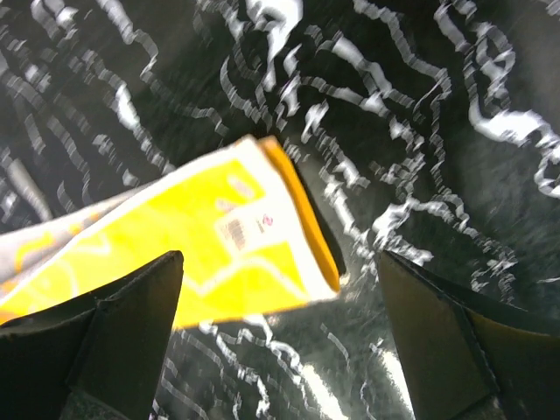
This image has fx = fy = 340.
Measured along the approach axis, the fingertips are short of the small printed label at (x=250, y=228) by 6.1 centimeters.
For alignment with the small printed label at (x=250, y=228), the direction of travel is left.
